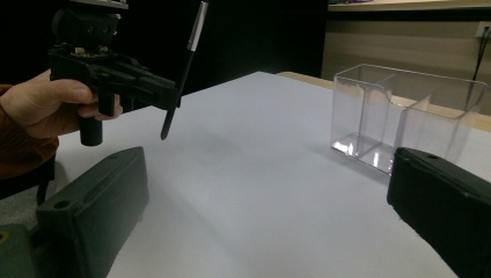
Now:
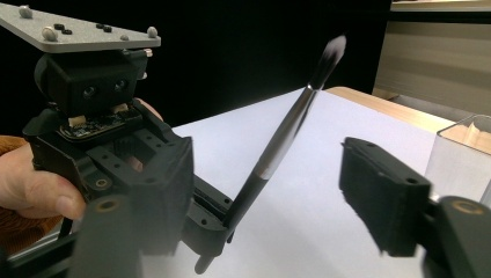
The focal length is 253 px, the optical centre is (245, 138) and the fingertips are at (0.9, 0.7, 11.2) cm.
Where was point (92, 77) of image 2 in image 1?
[92, 19]
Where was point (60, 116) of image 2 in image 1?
[68, 48]
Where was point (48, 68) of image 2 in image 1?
[65, 14]
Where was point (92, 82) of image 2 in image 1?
[92, 23]
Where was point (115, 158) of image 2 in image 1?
[108, 68]
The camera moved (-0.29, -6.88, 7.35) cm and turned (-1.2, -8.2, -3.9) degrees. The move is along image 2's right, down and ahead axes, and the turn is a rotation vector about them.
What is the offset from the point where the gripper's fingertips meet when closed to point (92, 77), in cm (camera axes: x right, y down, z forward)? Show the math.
In image 1: (92, 19)
Lens distortion: small
Without the rotation = (92, 19) rotated by (1.2, 8.2, 3.9) degrees = (144, 13)
Parallax in y = 13 - 77 = -64 px
Pixels from centre = 13 - 138 = -125 px
Depth = (focal length * move down - pixels from centre * move ahead) / parallax = (253 * (-6.88) - (-125) * 7.35) / (-64) = (-1740.64 - (-918.75)) / (-64) = -821.89 / (-64) = 12.8 cm
Right of the camera = (x - centre x) * depth / focal length = (92 - 245) * 12.8 / 253 = -7.7 cm
Down from the camera = (y - centre y) * depth / focal length = (77 - 138) * 12.8 / 253 = -3.1 cm
From the fingertips = (right, down, depth) - fingertips = (-7.7, -3.1, 12.8) - (0.9, 0.7, 11.2) = (-8.6, -3.8, 1.6) cm
Between the fingers? no
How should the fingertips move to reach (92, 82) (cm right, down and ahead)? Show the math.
In image 1: (92, 23)
Lens distortion: small
Without the rotation = (92, 23) rotated by (1.2, 8.2, 3.9) degrees = (144, 16)
Parallax in y = 16 - 82 = -66 px
Pixels from centre = 16 - 138 = -122 px
Depth = (focal length * move down - pixels from centre * move ahead) / parallax = (253 * (-6.88) - (-122) * 7.35) / (-66) = (-1740.64 - (-896.7)) / (-66) = -843.94 / (-66) = 12.8 cm
Right of the camera = (x - centre x) * depth / focal length = (92 - 245) * 12.8 / 253 = -7.7 cm
Down from the camera = (y - centre y) * depth / focal length = (82 - 138) * 12.8 / 253 = -2.8 cm
From the fingertips = (right, down, depth) - fingertips = (-7.7, -2.8, 12.8) - (0.9, 0.7, 11.2) = (-8.6, -3.5, 1.6) cm
Between the fingers? no
